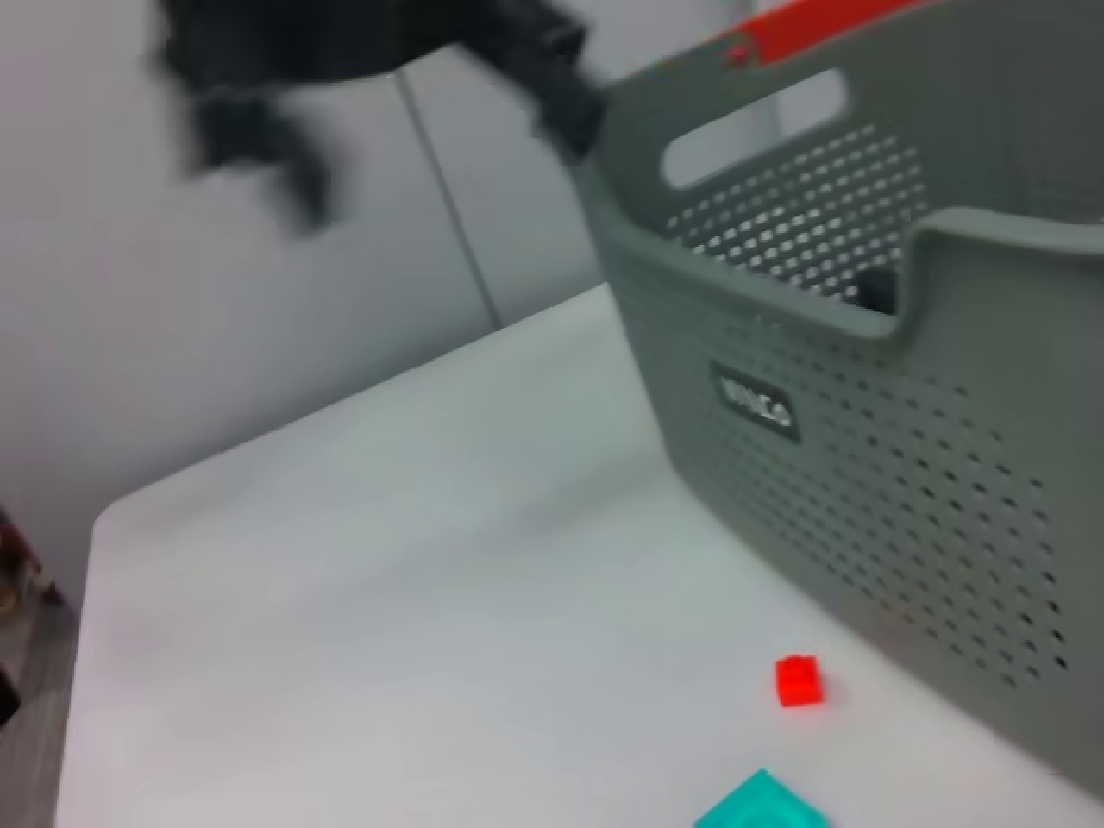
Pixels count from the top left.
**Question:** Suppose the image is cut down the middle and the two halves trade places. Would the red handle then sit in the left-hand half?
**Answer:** yes

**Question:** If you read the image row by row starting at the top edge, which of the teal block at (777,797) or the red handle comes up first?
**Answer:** the red handle

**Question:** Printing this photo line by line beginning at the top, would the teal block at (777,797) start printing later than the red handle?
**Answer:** yes

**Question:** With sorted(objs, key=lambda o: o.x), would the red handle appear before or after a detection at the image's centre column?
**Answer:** after

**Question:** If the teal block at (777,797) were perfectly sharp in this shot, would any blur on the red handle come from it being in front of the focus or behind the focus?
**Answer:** behind the focus

